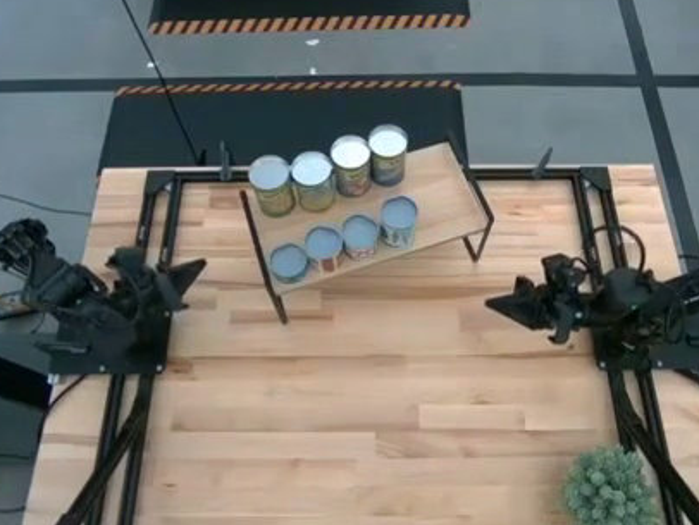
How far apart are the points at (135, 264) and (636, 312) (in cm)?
76.9
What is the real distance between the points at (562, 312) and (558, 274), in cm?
8.1
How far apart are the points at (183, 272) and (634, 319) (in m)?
0.716
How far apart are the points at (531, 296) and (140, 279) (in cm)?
60.2
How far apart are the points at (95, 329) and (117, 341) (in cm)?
3.4
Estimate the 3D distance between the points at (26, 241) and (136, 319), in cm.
22.3
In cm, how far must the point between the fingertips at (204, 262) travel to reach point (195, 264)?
1.9
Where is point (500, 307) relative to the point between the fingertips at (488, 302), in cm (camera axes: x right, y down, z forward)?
1.7, 0.7, -0.7
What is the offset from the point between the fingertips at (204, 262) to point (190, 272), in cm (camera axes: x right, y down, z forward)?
-1.5, 1.7, -2.4
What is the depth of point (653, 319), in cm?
84.7
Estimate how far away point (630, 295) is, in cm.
76.8
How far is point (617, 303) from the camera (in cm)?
78.6
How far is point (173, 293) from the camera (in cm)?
82.2
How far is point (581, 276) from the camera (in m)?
0.805
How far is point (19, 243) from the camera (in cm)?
88.1
